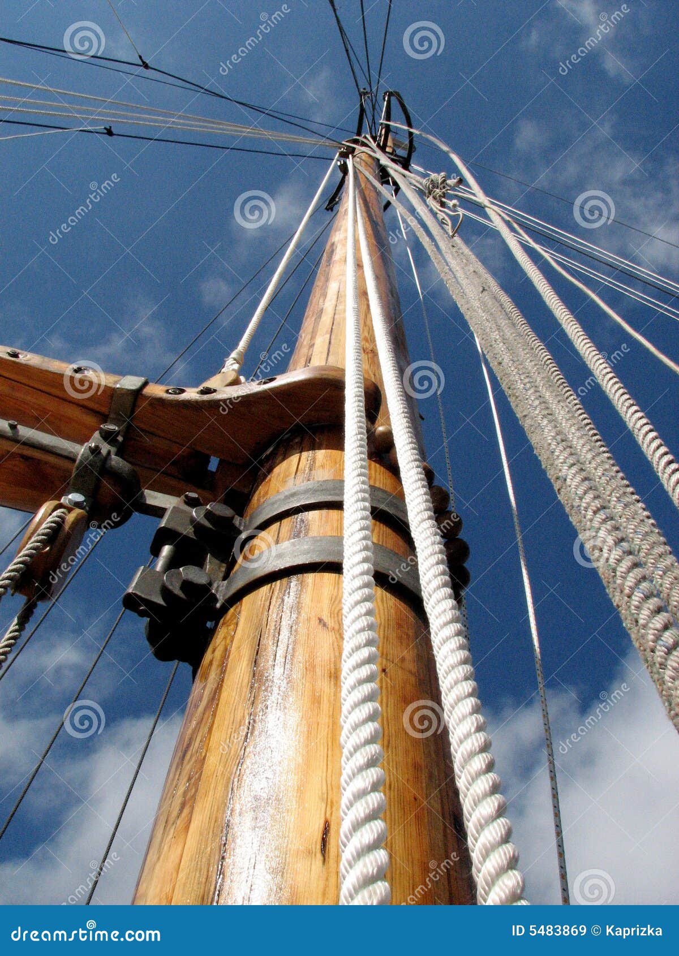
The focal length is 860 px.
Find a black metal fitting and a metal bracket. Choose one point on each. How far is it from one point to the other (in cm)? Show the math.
Black metal fitting: pixel (184, 578), depth ≈ 117.6 cm
Metal bracket: pixel (317, 562), depth ≈ 109.3 cm
Difference across the image ≈ 18.7 cm
Depth difference = 117.6 − 109.3 = 8.3 cm
Distance = √(difference across the image² + depth difference²) = √(18.7² + 8.3²) = 20.5 cm
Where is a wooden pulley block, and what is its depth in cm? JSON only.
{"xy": [52, 555], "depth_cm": 124.3}
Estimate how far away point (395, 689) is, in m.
0.985
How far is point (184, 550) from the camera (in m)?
1.289
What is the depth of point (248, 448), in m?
1.464
